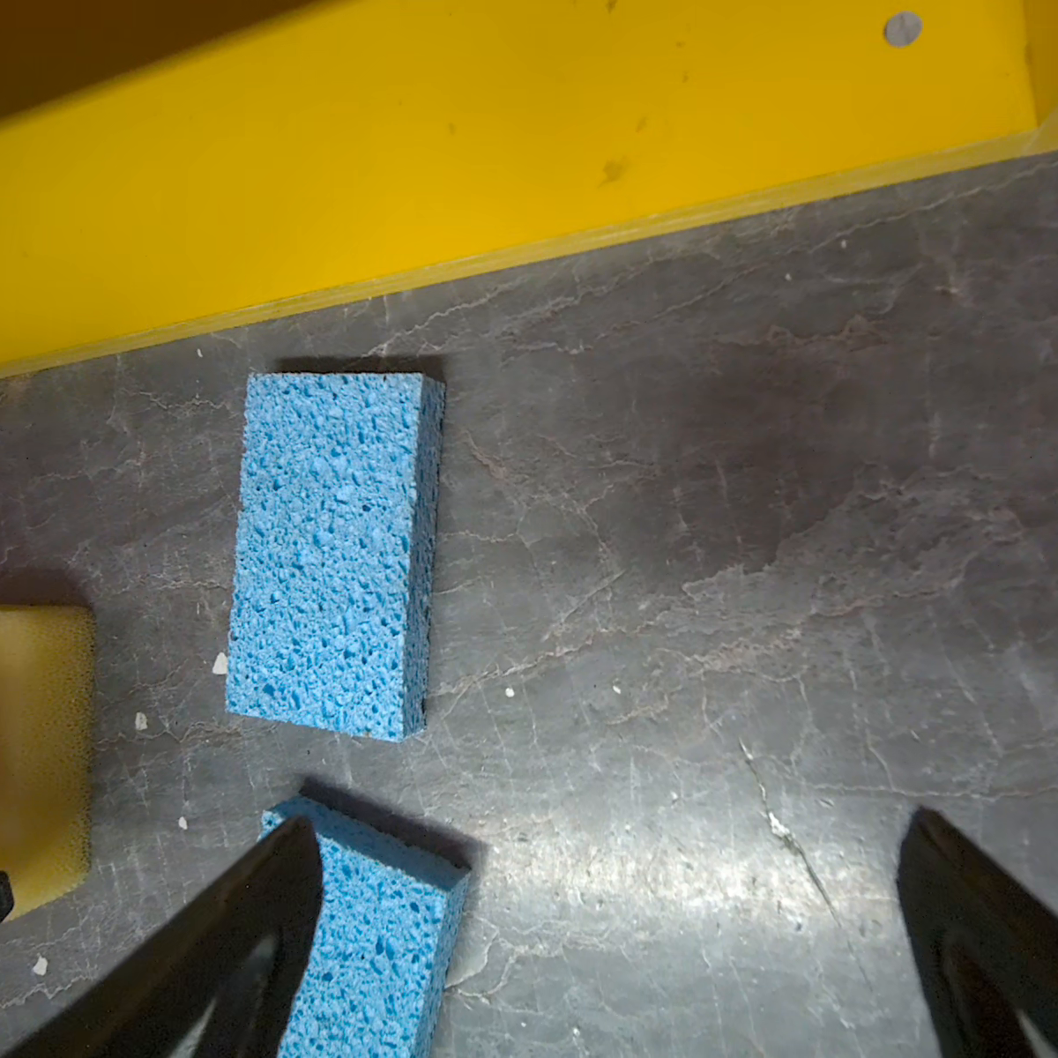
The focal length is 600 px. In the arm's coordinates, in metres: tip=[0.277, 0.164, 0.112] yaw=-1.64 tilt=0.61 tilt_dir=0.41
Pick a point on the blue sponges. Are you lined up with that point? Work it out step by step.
Blue sponges: pixel (332, 549)
Spot straight below the gripper: (691, 705)
Error right in the picture ≈ -0.124 m
Error up in the picture ≈ 0.048 m
Picture right, in the arm's axes = (cos(yaw), sin(yaw)) = (cos(-1.64), sin(-1.64)) = (-0.069, -0.998)
Picture up, in the arm's axes = (-sin(yaw), cos(yaw)) = (0.998, -0.069)
Move = error right * picture right + error up * picture up = -0.124 * (-0.069, -0.998) + 0.048 * (0.998, -0.069) = (0.056, 0.120) m
Goal = tip + move = (0.277, 0.164) + (0.056, 0.120) = (0.333, 0.284) m
Length of the move = sqrt(0.056^2 + 0.120^2) = 0.132 m
Lined up (within 0.02 m)? 0.132 >= 0.02, so no
